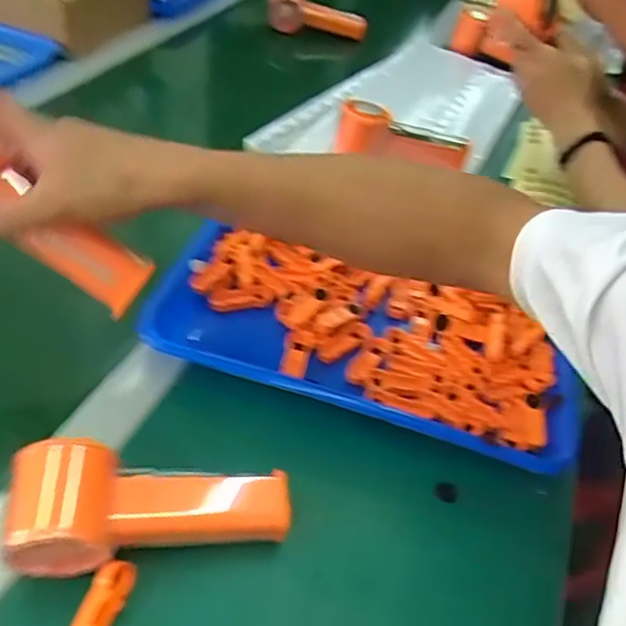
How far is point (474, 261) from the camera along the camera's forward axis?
0.360 meters

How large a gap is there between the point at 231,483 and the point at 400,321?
0.228 m

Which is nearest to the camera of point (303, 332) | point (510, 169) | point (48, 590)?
point (48, 590)

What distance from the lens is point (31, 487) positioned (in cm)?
32.2

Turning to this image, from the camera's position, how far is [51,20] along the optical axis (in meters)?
0.709

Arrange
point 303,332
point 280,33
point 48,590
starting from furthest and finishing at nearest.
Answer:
point 280,33
point 303,332
point 48,590

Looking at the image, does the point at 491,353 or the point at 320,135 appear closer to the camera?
the point at 491,353

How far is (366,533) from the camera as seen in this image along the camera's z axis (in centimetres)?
39.0

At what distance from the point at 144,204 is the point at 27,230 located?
0.230 feet

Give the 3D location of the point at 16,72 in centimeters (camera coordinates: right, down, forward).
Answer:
(-34.8, -28.3, 71.2)

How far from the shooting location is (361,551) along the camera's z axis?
1.254 ft

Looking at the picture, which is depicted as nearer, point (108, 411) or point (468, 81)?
point (108, 411)

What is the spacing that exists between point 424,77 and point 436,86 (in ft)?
0.081

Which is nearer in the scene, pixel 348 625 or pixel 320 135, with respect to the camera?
pixel 348 625

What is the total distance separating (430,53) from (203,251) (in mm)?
596

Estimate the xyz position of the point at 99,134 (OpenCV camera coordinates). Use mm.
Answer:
(-124, -104, 352)

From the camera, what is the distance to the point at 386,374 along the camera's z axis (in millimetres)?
475

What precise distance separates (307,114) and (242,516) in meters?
0.554

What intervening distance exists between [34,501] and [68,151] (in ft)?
0.623

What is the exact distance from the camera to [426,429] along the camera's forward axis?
42.0 centimetres

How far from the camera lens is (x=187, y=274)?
0.500 m

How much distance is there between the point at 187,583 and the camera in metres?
0.351

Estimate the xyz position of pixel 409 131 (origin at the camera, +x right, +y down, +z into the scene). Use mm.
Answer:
(108, -202, 665)
